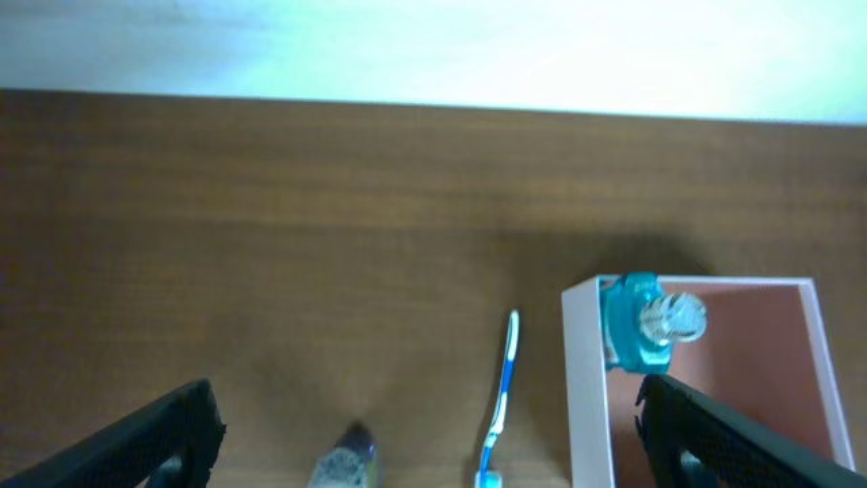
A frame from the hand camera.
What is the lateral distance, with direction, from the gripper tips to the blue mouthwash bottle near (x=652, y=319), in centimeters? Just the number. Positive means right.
+15.1

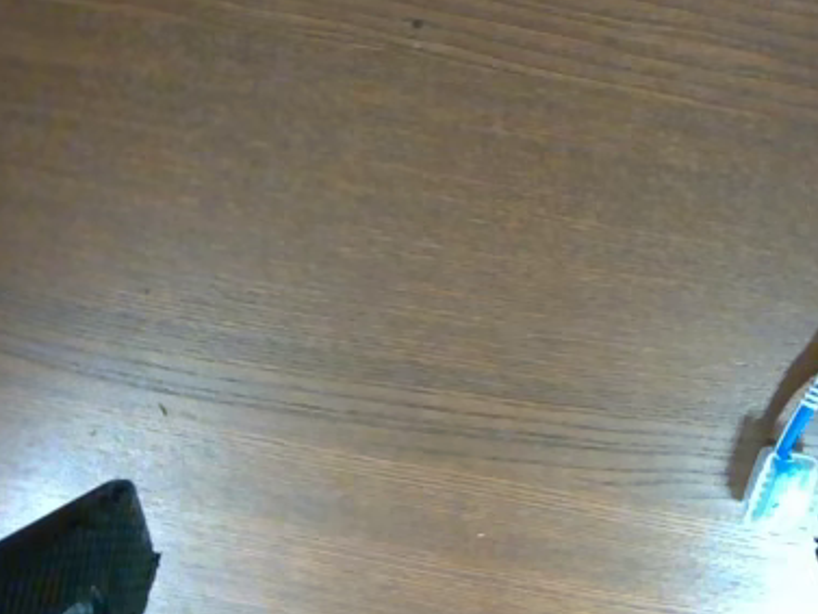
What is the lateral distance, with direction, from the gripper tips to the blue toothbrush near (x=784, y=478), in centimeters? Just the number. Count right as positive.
+12.4

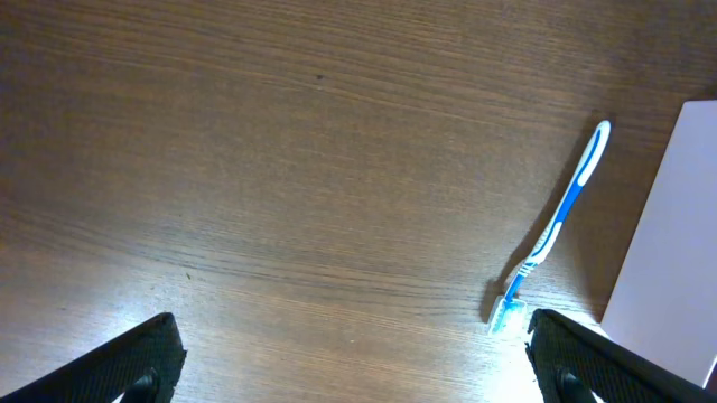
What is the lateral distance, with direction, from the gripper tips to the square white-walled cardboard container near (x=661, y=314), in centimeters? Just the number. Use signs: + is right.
+20.1

